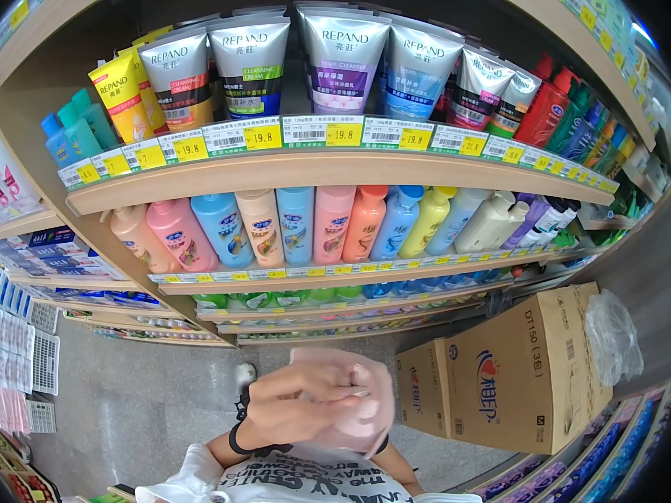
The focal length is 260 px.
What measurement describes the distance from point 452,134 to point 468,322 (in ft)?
4.86

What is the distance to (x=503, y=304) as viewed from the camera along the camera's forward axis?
3.512 feet

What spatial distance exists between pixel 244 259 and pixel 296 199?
0.21 m

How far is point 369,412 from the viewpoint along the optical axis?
0.20 m

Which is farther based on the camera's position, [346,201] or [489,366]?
[489,366]

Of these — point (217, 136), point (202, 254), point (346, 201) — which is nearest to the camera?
point (217, 136)

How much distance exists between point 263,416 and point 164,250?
16.22 inches

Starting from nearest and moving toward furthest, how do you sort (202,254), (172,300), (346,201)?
1. (346,201)
2. (202,254)
3. (172,300)

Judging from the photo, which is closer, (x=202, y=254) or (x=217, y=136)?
(x=217, y=136)

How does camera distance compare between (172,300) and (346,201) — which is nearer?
(346,201)

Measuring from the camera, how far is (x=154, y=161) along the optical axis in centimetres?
21.9

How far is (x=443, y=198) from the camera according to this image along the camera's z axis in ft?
1.40

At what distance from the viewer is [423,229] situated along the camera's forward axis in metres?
0.48

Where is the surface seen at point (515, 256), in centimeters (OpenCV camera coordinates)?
(52.4, 1.6, 61.3)

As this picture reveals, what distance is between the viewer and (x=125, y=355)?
1121 mm

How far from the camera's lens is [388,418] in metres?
0.20

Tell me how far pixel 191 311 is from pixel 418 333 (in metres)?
1.25

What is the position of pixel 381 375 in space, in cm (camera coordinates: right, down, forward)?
(4.1, 10.8, 20.3)

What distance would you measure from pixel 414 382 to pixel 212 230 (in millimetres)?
1131

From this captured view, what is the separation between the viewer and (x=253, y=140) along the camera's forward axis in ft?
0.76

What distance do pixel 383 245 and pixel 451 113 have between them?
292mm

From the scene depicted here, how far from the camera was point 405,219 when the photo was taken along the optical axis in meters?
0.44

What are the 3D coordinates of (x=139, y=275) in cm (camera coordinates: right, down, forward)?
(-43.4, 5.6, 44.9)
